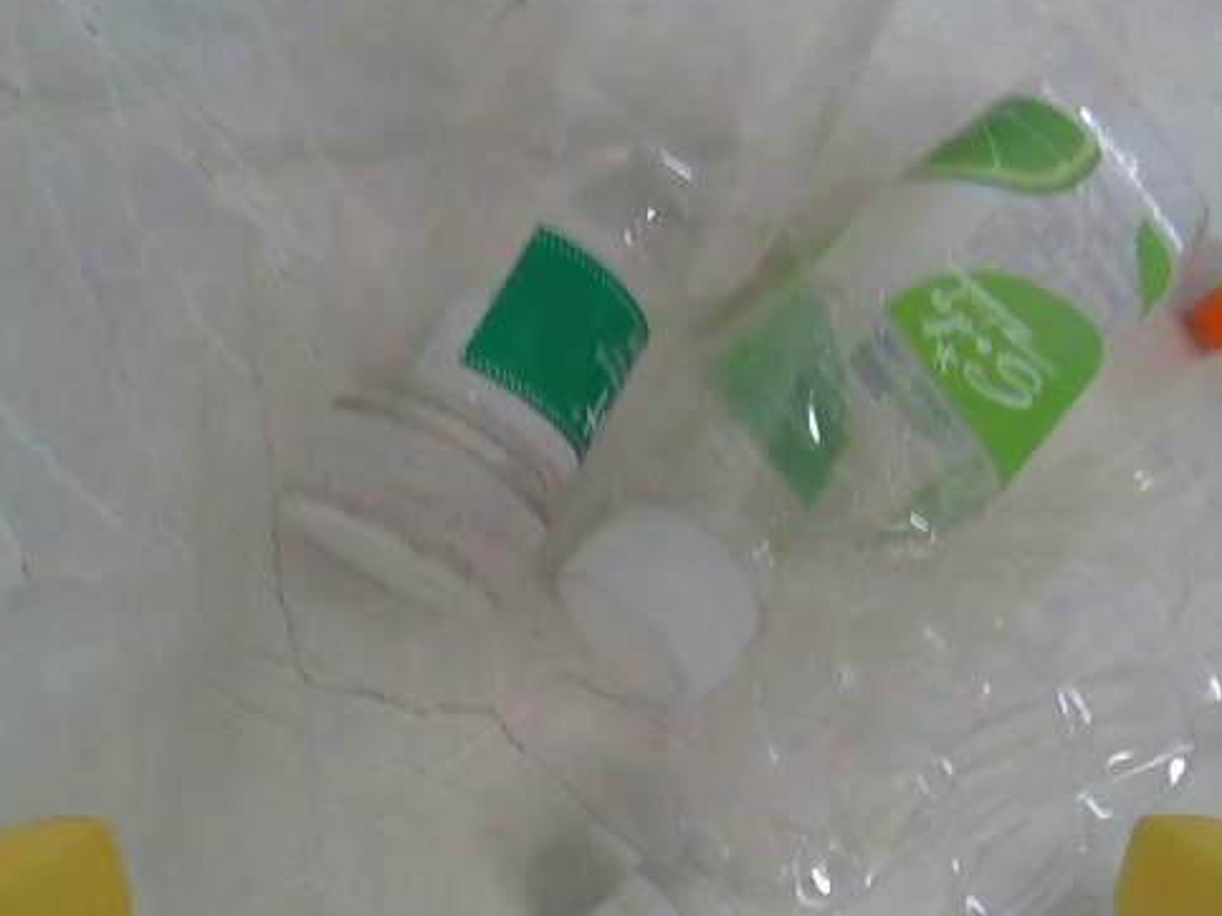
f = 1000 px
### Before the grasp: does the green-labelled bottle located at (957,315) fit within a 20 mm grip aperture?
No.

